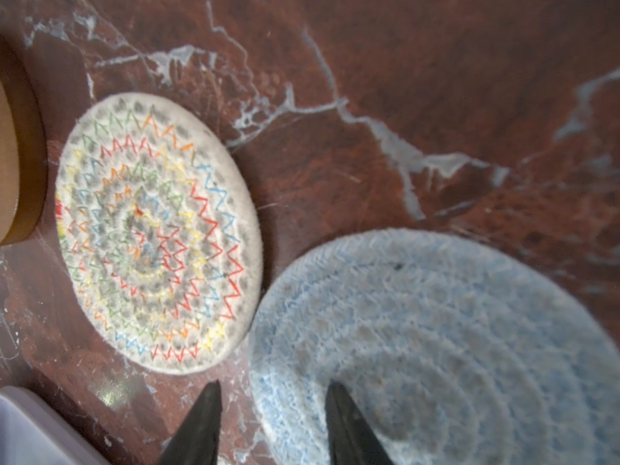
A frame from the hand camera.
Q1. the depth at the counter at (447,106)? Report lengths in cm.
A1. 7.9 cm

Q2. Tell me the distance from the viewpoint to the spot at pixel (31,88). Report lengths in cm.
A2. 11.5 cm

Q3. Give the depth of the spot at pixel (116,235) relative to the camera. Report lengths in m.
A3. 0.110 m

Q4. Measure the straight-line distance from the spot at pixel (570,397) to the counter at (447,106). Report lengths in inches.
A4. 2.9 in

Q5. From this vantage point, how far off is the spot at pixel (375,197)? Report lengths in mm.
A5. 88 mm

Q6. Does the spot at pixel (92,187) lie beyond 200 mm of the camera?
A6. no

